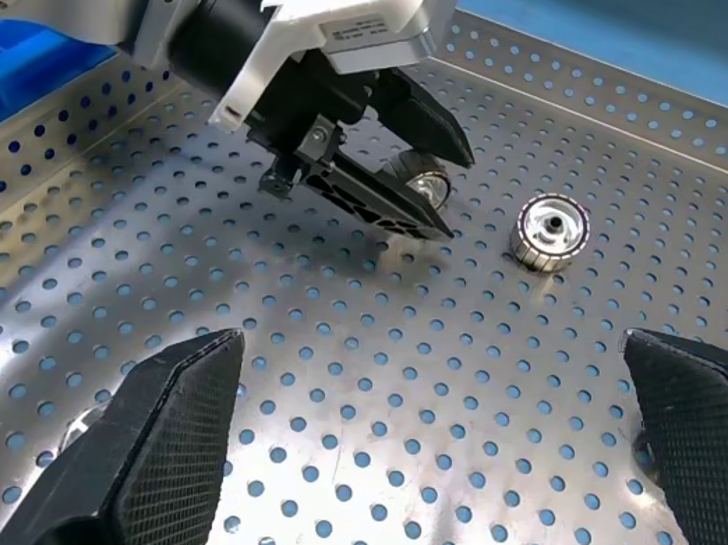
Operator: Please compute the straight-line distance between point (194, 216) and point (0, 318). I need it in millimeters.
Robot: 98
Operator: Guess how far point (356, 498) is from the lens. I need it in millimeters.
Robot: 207
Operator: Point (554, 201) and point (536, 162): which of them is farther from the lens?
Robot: point (536, 162)
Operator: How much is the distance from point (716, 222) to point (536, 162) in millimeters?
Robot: 110
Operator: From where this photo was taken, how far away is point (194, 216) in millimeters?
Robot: 284
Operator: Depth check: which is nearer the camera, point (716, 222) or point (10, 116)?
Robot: point (10, 116)
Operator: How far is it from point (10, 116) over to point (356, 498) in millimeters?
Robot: 235
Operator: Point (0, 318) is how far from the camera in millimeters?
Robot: 238
